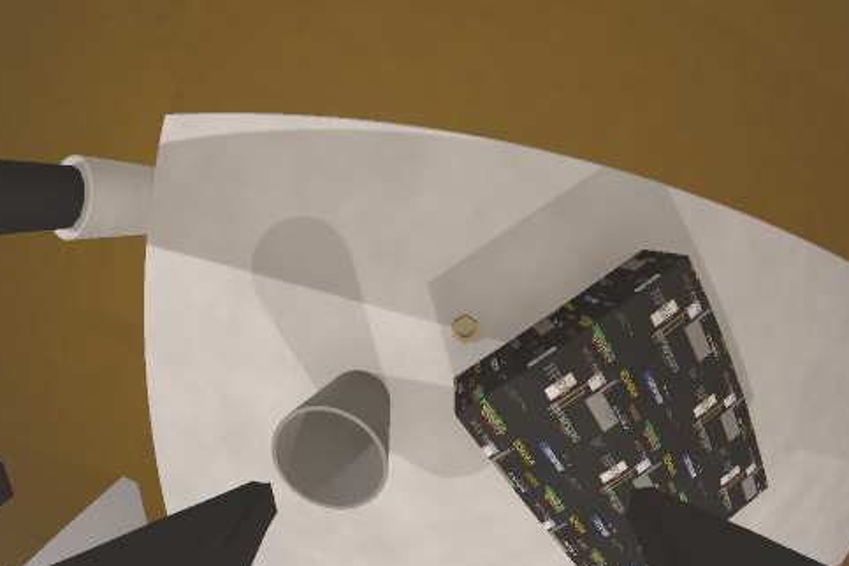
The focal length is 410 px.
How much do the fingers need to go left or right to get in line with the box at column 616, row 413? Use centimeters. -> Right 11.4 cm
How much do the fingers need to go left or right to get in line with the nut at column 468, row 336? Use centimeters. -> Right 1.1 cm
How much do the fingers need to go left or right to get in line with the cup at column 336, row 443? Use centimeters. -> Left 9.4 cm
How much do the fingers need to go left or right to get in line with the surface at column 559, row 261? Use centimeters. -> Right 8.4 cm
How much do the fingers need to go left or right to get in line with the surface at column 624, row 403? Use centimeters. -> Right 12.0 cm
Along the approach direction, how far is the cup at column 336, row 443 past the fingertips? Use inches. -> 7.6 in
